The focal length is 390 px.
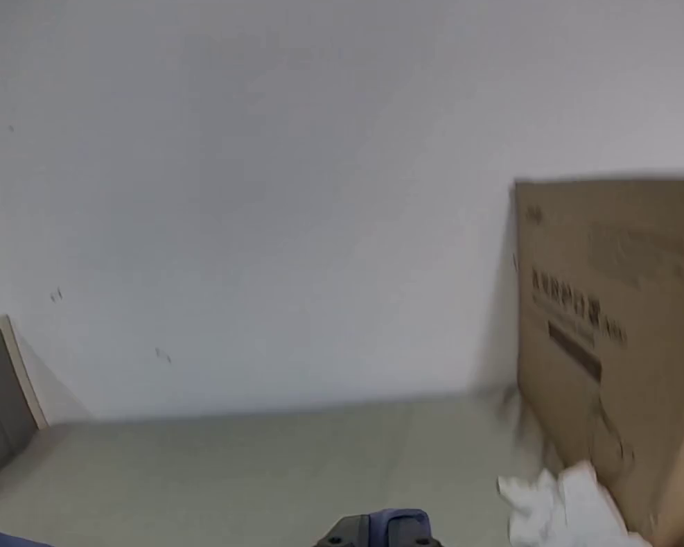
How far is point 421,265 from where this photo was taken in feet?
2.97

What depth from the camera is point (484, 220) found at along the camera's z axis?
34.52 inches

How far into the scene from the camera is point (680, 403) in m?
0.30

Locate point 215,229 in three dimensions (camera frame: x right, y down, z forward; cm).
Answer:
(-30.2, -11.2, 92.8)

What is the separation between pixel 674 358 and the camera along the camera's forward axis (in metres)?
0.32

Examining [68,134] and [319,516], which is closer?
[319,516]

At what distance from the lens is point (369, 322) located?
936 mm

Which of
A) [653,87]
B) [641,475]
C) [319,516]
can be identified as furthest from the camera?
[653,87]

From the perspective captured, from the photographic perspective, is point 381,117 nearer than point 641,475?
No

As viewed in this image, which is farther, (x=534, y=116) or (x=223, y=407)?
(x=223, y=407)

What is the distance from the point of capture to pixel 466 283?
90.4 cm

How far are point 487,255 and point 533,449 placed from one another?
453 mm

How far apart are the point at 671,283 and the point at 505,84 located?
2.154 ft

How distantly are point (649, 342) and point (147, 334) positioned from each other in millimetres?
1094

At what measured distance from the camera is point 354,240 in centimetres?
90.8

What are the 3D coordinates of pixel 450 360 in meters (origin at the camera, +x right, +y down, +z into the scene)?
(0.269, 0.211, 0.937)

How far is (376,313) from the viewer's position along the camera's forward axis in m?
0.93

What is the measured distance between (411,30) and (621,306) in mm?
738

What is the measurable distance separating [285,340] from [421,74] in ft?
2.31

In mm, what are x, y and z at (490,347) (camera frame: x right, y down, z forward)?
(371, 177, 925)

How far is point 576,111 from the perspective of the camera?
0.80 m

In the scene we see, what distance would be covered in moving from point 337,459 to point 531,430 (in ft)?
1.35

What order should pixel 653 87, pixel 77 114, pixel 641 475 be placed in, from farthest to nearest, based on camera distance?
pixel 77 114 > pixel 653 87 > pixel 641 475
